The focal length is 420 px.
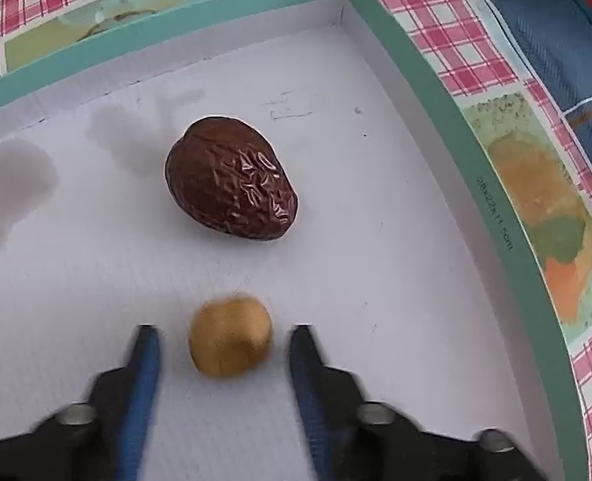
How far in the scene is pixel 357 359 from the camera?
13.7cm

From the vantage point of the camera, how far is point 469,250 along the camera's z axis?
152mm

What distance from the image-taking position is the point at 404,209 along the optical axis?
0.154 meters

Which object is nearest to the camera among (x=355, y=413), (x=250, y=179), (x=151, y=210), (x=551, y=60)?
(x=355, y=413)

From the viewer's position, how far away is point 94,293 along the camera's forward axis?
0.133m

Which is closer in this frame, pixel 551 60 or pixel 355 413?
pixel 355 413

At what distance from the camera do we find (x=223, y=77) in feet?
0.534

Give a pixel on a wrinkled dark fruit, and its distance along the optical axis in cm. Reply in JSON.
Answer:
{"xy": [232, 186], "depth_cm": 12.3}

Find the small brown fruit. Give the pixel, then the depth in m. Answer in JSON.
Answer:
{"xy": [230, 336], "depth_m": 0.118}

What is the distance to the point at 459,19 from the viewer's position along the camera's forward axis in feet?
0.616

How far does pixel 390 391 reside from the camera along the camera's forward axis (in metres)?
0.135

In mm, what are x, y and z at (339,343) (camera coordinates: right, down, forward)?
(15, 35, 137)

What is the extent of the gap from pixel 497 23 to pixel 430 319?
0.555 feet

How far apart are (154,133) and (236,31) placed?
0.056 meters

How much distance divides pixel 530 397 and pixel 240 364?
11.2 cm

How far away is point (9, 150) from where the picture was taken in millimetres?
145

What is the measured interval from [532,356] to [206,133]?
0.138m

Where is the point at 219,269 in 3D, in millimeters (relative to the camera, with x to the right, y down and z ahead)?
(-26, 10, 140)

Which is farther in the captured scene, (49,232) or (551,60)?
(551,60)
